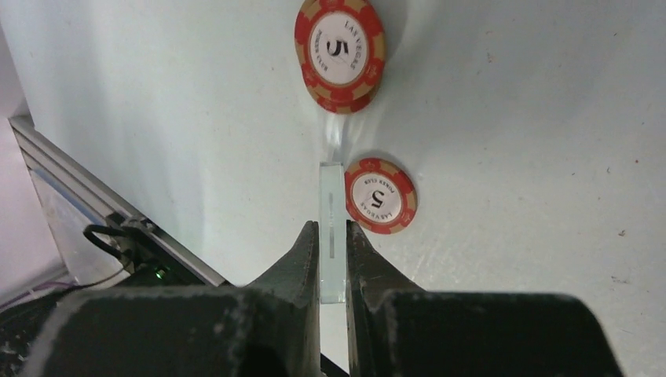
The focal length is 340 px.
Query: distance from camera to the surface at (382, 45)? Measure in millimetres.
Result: Depth: 122 millimetres.
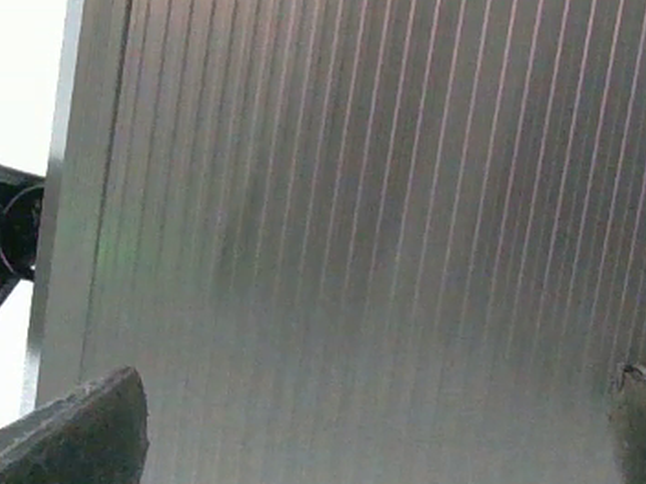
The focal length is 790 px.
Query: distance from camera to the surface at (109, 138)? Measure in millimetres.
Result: Depth: 177 millimetres.
